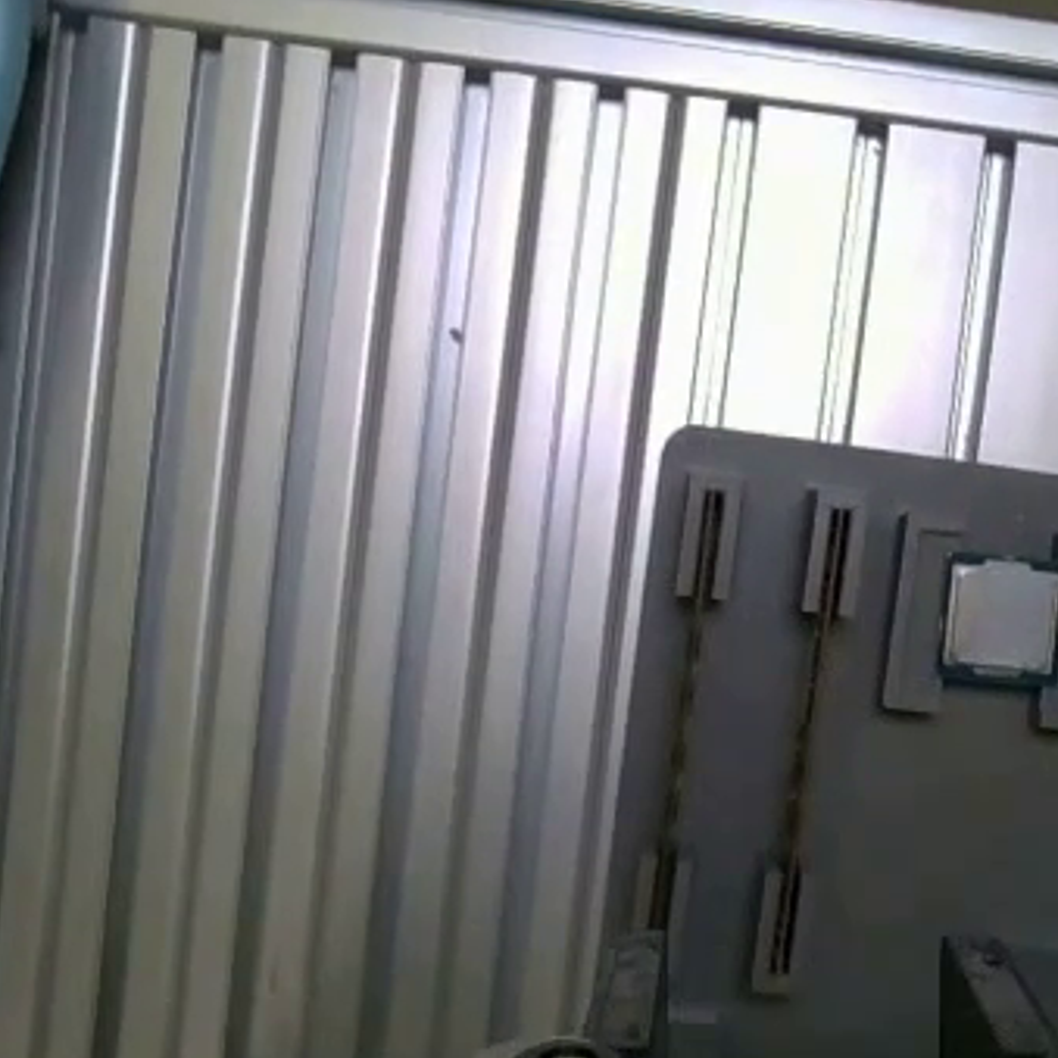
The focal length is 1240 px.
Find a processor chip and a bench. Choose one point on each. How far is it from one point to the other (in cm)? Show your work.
Processor chip: at (997, 622), depth ≈ 35.9 cm
Bench: at (344, 450), depth ≈ 36.9 cm
Offset across the image ≈ 20.0 cm
Depth offset = 36.9 - 35.9 = 1.0 cm
Distance = √(offset across the image² + depth offset²) = √(20.0² + 1.0²) = 20.0 cm
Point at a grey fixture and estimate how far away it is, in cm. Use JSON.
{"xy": [965, 837], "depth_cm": 37.3}
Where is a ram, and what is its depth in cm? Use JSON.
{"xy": [800, 725], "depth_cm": 36.9}
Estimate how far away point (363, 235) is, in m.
0.368
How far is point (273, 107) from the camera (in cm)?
36.8
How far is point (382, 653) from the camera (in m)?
0.371
